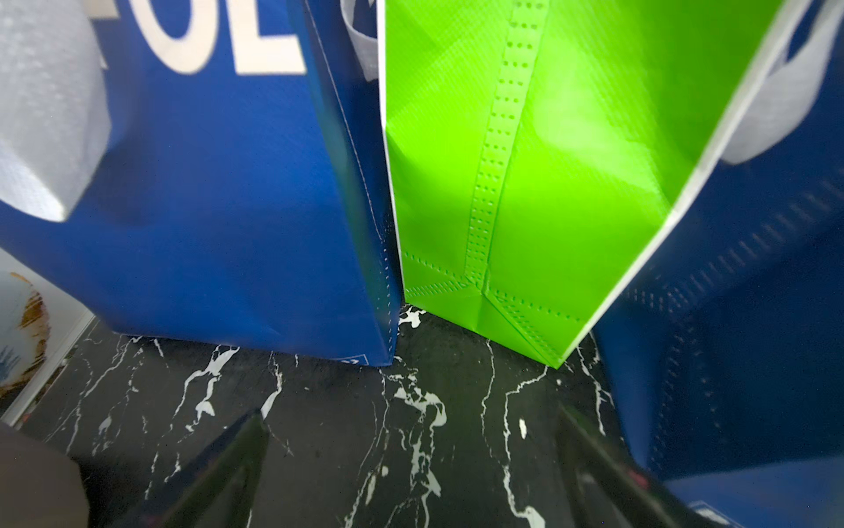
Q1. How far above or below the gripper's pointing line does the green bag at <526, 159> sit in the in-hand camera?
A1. up 7.2 centimeters

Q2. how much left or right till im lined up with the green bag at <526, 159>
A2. right 3.5 centimeters

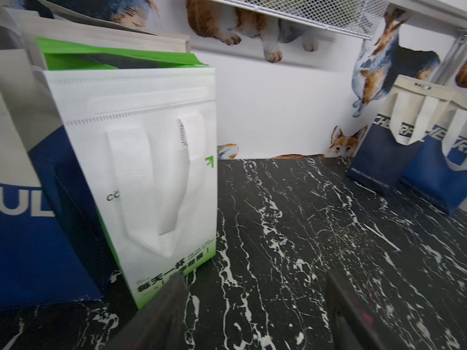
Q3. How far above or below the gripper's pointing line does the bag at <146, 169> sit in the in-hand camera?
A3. up 1.5 centimeters

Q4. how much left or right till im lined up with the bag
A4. left 9.3 centimeters

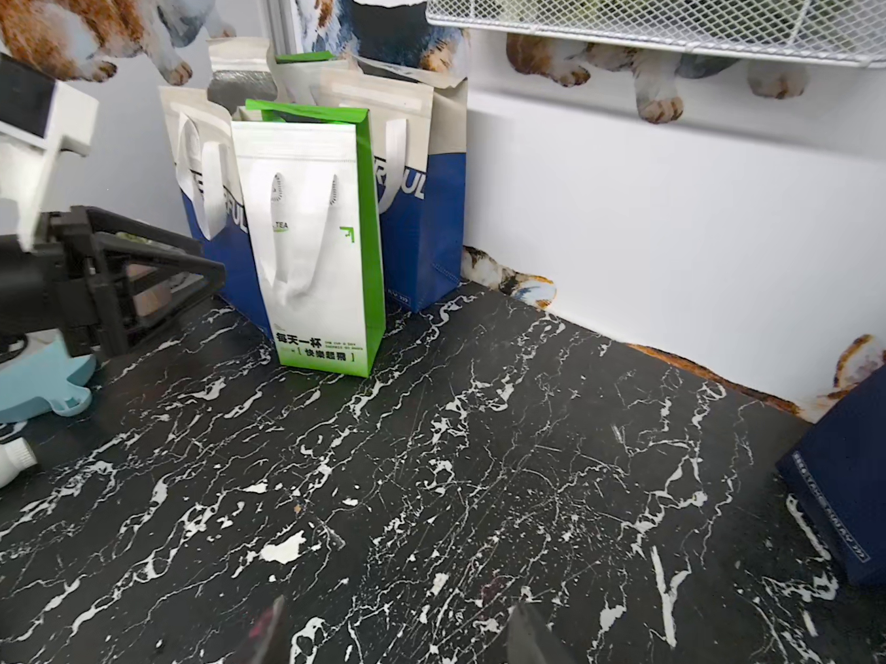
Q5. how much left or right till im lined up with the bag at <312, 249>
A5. left 9.4 centimeters

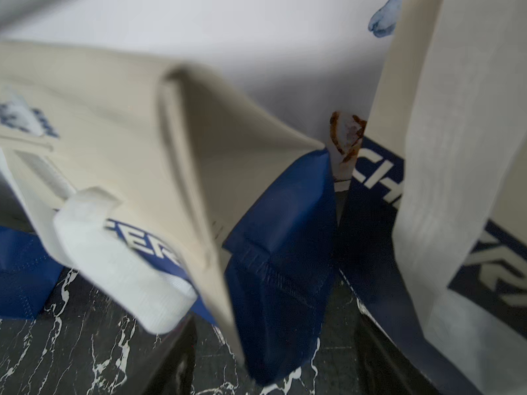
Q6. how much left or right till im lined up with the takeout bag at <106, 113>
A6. left 4.0 centimeters

